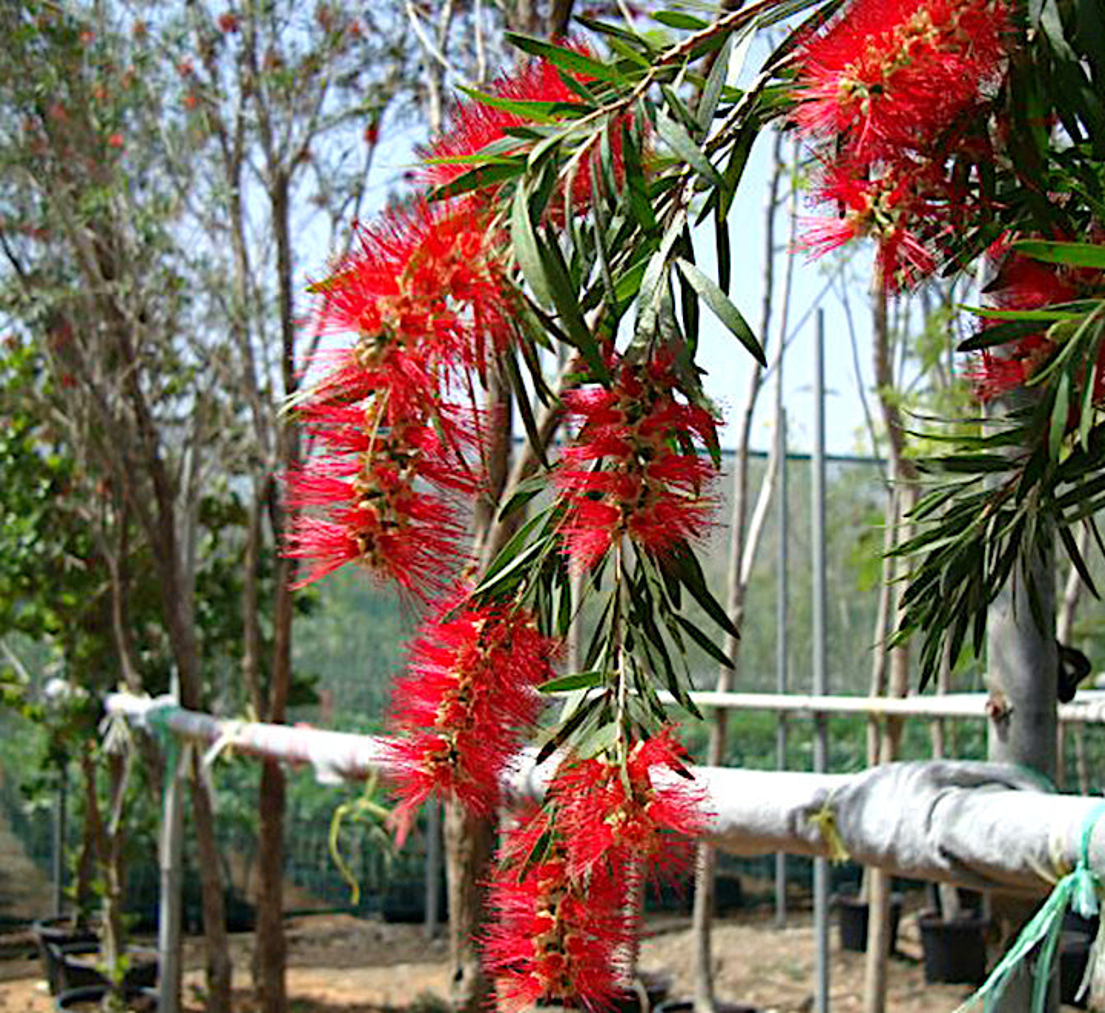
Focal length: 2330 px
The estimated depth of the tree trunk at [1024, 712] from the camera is 12 feet.
